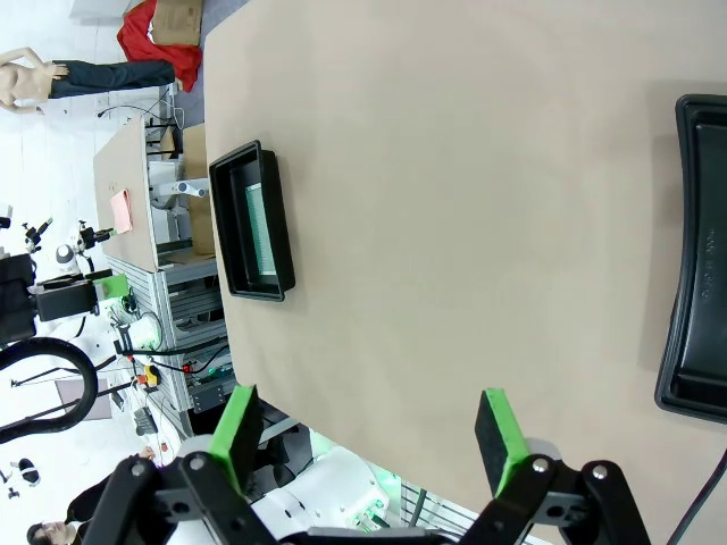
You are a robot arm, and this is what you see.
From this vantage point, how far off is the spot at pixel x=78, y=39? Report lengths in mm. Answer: 2072 mm, roughly.
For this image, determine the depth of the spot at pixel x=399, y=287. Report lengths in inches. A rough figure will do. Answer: I'd estimate 15 in.
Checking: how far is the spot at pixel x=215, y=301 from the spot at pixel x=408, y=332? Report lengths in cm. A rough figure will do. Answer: Estimated: 196 cm.
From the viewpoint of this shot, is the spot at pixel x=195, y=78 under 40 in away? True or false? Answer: False.
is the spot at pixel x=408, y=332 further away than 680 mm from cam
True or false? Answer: False.
